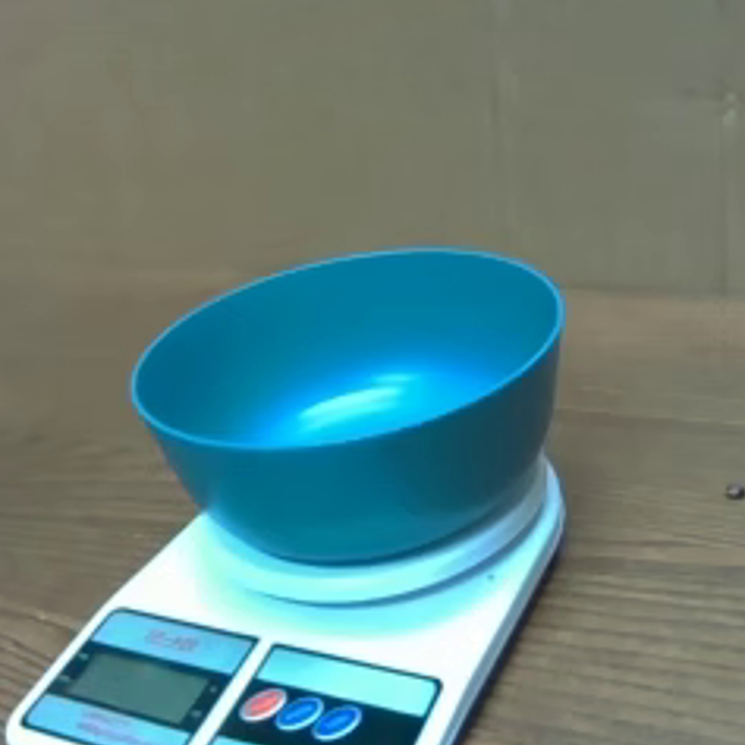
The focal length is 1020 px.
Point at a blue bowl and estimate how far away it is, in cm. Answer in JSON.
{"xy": [341, 391], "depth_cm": 47.2}
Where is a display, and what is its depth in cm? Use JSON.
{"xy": [127, 683], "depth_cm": 36.0}
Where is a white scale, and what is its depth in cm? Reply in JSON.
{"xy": [259, 696], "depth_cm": 34.3}
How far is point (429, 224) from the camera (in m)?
0.717
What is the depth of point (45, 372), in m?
0.669
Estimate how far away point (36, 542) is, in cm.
48.4
